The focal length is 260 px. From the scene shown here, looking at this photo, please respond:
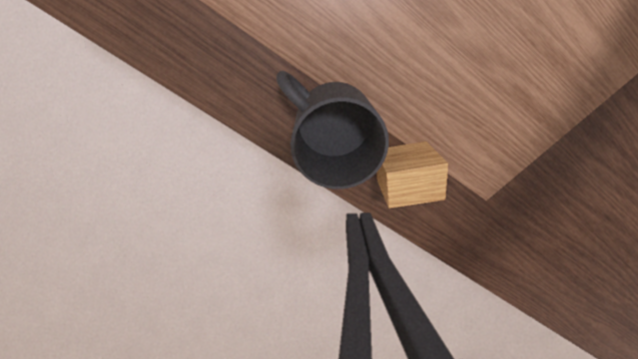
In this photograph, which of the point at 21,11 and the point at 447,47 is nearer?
the point at 447,47

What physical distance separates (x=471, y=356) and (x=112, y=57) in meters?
3.02

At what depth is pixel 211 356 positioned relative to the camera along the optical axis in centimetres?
206.9

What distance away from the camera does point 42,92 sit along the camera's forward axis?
40.86 inches

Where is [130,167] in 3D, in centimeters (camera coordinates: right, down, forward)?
(-88.9, -5.4, 121.2)

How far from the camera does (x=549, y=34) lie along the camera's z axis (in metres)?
0.26

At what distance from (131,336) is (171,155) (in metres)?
1.64

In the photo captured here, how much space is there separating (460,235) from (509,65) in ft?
0.78

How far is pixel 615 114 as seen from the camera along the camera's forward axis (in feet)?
0.98

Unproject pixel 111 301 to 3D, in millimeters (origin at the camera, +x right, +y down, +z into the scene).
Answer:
(-1378, 809, 1705)

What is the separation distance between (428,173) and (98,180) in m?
1.53

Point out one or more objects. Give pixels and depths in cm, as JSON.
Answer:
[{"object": "mug", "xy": [335, 133], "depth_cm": 30.2}, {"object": "block", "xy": [413, 174], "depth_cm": 26.5}]

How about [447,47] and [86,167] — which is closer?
[447,47]

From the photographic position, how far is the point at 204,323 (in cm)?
184.1

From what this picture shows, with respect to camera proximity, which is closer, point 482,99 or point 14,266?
point 482,99

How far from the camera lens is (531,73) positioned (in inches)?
10.81

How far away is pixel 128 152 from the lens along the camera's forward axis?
3.849ft

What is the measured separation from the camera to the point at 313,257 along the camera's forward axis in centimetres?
152.0
